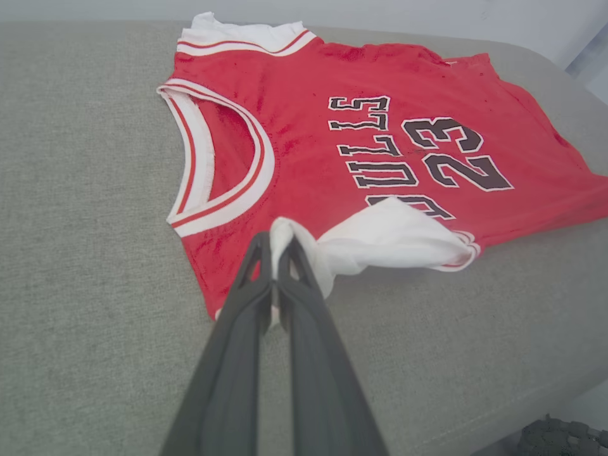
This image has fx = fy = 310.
From where this photo was taken, how far away is the surface at (50,196)?
20.5 centimeters
Do you think the surface at (138,183) or the surface at (4,30) is closer to the camera?
the surface at (138,183)
From this vantage point, how far off is the surface at (596,40)?
94.6 centimeters
